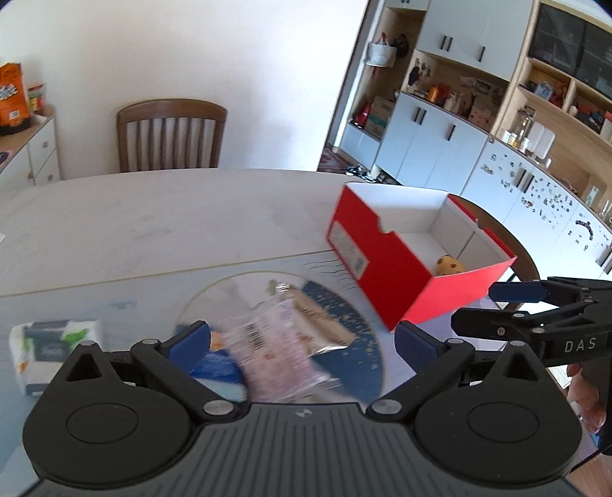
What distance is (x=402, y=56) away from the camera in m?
2.377

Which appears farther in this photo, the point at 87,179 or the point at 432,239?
the point at 432,239

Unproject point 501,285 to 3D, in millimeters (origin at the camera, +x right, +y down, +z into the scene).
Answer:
(173, 26, 207)

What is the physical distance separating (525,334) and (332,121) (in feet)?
11.130

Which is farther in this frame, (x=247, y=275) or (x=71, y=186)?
(x=71, y=186)

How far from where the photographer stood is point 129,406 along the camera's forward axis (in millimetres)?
53

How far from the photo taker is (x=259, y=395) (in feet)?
0.743

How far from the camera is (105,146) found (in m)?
0.919

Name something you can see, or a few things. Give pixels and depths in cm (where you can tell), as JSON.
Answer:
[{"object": "red box", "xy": [383, 264], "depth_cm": 37.0}, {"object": "yellow spotted toy", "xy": [450, 265], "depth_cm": 46.1}, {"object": "white tissue pack", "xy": [54, 344]}]

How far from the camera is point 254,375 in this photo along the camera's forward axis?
0.753 feet

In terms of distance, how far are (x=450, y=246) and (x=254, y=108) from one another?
1.015m

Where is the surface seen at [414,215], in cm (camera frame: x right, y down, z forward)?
(22.9, -8.4, 55.6)

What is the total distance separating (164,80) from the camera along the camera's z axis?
0.876 metres

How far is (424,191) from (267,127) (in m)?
0.946

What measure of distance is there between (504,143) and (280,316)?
2.129 metres

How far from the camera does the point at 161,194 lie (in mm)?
480

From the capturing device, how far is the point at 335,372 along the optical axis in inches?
12.04

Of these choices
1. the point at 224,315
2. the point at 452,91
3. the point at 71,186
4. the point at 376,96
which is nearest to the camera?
the point at 224,315
